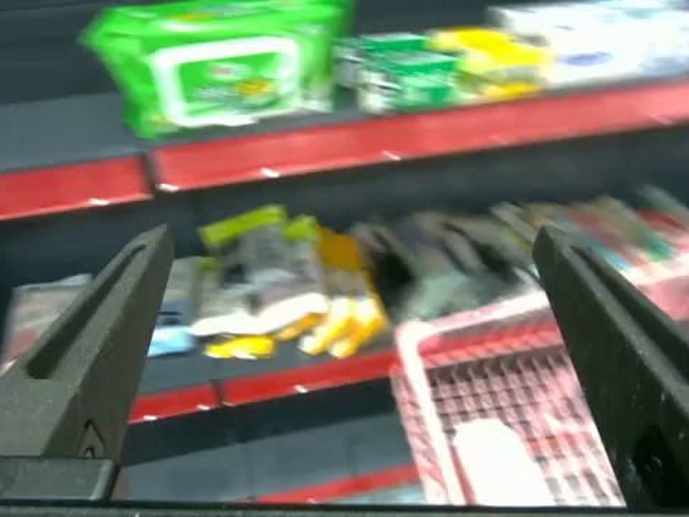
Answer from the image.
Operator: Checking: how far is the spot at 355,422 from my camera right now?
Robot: Approximately 108.4 cm.
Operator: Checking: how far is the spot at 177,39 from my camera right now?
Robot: Approximately 38.5 cm.
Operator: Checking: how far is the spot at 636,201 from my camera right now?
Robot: Approximately 101.4 cm.
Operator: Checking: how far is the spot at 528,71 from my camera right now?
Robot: Approximately 50.2 cm.
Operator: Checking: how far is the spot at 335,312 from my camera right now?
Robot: Approximately 75.7 cm.
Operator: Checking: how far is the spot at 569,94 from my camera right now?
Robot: Approximately 51.5 cm.
